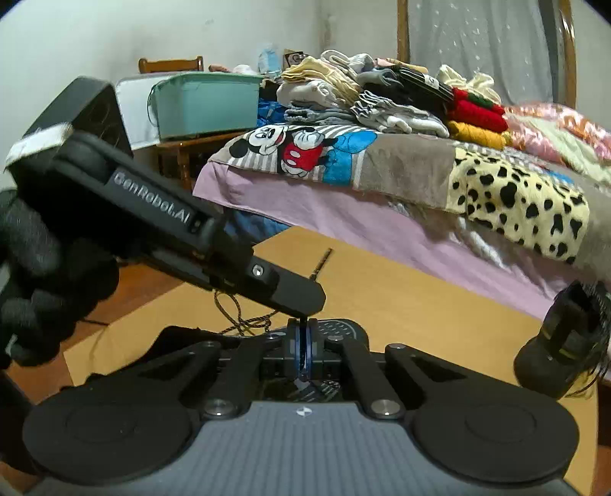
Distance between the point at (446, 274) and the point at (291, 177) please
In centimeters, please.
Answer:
about 39.6cm
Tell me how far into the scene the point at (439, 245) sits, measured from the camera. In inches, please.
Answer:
about 19.2in
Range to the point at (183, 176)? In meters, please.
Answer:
about 1.183m
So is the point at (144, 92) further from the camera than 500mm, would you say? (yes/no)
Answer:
yes
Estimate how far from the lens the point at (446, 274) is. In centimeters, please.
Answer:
about 47.5cm
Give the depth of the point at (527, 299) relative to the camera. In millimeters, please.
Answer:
about 394mm
